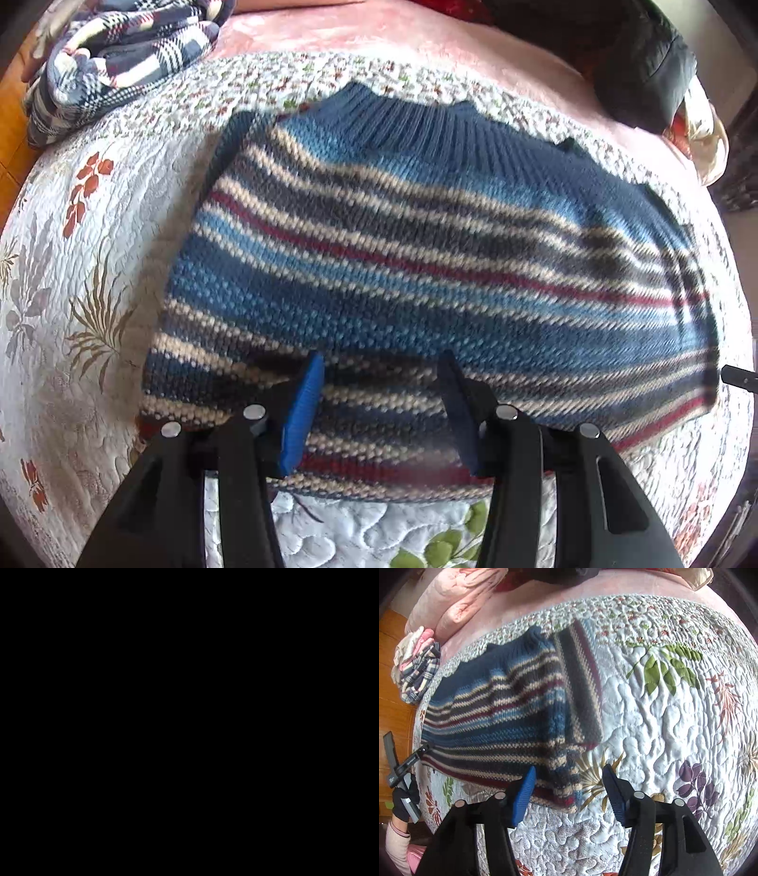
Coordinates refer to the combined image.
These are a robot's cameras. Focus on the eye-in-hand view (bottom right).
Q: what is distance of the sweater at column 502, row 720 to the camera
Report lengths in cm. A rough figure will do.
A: 18 centimetres
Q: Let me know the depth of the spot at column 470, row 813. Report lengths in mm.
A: 58 millimetres
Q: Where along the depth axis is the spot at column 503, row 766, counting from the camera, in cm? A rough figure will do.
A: 17 centimetres
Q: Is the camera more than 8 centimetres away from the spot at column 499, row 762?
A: yes
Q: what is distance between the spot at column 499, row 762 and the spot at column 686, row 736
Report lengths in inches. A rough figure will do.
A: 9 inches
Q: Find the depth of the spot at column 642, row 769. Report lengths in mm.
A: 137 millimetres
